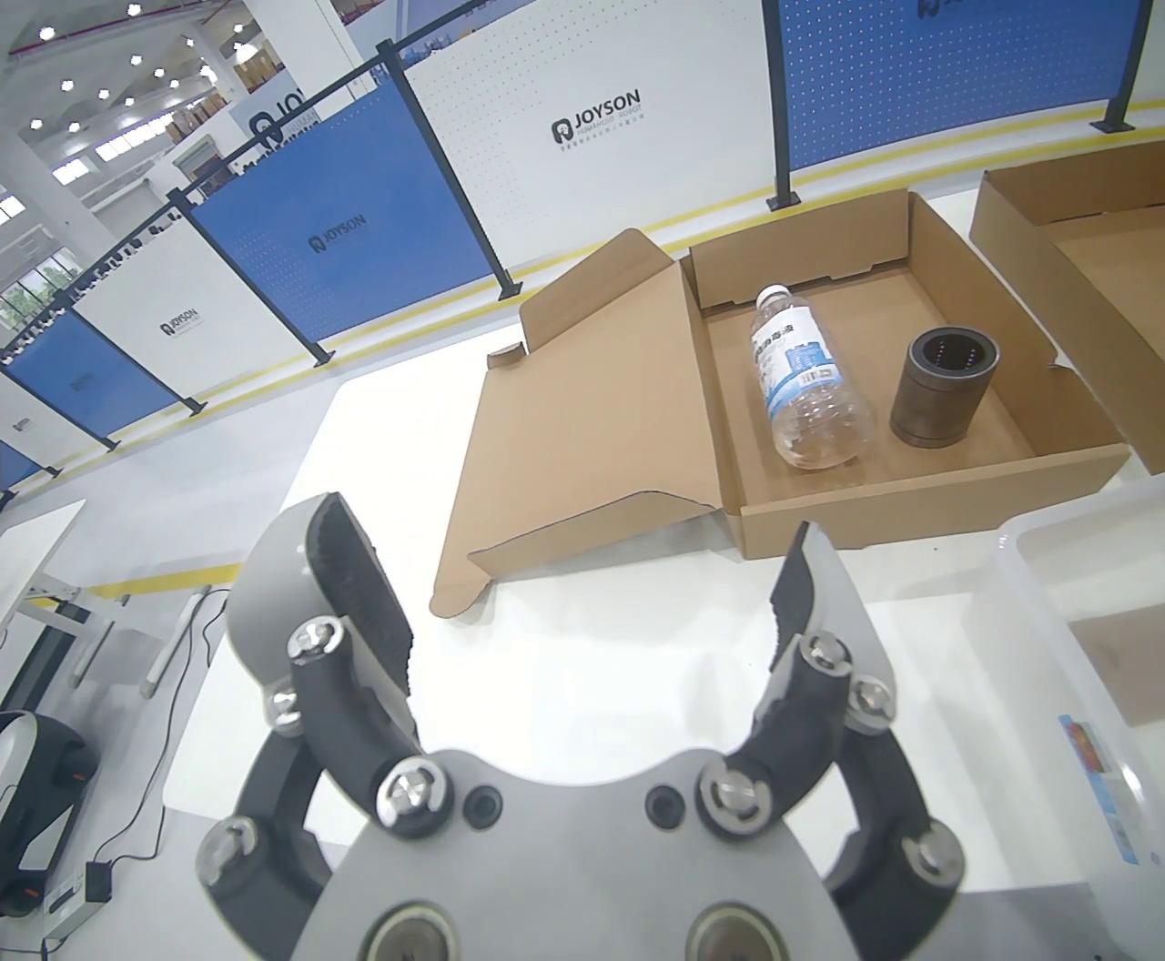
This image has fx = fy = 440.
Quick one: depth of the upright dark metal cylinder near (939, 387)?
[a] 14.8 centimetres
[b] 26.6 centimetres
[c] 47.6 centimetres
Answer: b
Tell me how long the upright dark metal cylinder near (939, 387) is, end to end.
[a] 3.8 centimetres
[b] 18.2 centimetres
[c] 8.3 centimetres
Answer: c
